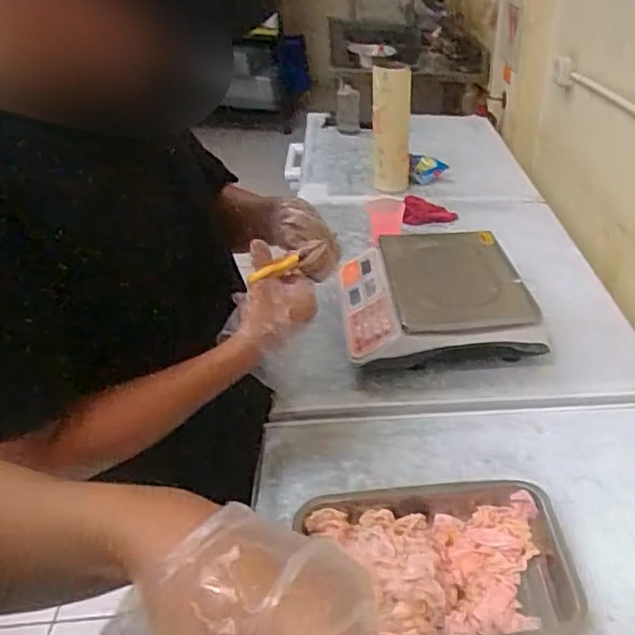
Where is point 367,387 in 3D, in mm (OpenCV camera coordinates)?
(91, 115, 1009)

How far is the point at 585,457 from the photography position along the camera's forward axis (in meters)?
0.831

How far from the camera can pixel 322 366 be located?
1.070 m

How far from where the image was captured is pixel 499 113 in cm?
235.6

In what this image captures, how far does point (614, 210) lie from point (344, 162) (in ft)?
2.673

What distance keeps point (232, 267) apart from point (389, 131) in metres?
0.891

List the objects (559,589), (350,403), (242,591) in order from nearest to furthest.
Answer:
(242,591), (559,589), (350,403)

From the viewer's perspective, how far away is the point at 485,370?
1012 millimetres

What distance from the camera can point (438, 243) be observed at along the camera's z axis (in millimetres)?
1186

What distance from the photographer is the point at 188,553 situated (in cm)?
27.3

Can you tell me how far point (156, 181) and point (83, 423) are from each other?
0.315 meters

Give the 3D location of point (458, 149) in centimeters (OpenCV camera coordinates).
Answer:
(45.9, -52.5, 191.4)

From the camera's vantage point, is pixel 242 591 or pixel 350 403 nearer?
pixel 242 591

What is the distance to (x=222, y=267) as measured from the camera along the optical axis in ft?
3.138

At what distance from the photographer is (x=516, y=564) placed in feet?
2.258

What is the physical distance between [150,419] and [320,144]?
1.418m

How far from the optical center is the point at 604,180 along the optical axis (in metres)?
1.493

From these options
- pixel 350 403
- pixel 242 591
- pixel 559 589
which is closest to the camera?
pixel 242 591

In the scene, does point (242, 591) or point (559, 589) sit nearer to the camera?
point (242, 591)

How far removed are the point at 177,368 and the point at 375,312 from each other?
0.417 m

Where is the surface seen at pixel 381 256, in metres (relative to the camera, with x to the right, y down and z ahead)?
(0.134, -0.114, 1.182)

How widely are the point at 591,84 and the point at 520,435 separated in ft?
4.316
